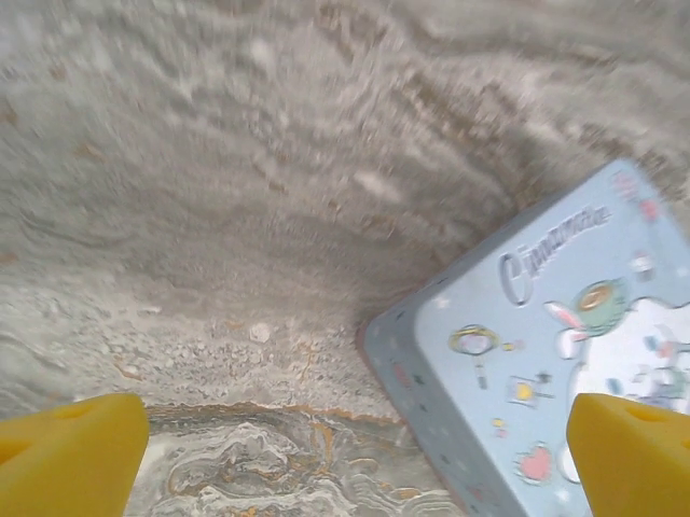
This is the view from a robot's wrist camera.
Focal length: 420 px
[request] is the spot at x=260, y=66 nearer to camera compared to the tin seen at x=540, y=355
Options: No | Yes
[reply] No
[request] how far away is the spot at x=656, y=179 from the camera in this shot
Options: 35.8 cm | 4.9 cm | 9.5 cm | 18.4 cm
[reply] 35.8 cm
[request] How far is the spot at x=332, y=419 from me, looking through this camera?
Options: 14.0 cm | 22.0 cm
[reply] 22.0 cm
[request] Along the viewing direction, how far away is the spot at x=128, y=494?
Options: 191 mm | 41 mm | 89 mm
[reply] 89 mm
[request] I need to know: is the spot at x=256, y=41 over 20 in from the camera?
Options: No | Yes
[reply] No
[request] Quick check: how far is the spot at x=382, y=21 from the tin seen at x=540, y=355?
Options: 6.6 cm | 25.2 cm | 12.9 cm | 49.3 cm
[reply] 25.2 cm
